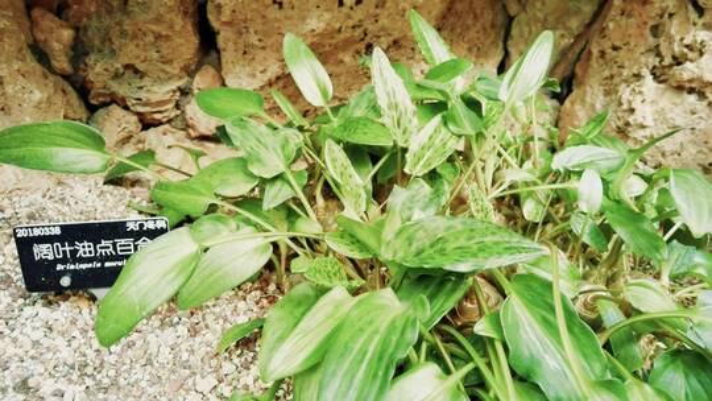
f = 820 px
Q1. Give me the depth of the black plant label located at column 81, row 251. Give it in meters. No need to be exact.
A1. About 0.58 m from the camera.

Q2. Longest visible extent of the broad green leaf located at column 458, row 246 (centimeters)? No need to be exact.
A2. It measures roughly 9 cm.

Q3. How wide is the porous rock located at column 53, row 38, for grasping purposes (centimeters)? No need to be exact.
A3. Roughly 3 cm.

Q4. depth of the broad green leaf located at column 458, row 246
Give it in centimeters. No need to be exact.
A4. Maybe 45 cm.

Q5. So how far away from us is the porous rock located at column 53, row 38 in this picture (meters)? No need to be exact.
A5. 0.71 m from the camera.

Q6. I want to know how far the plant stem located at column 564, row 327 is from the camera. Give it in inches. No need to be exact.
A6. The camera is 18 in from the plant stem located at column 564, row 327.

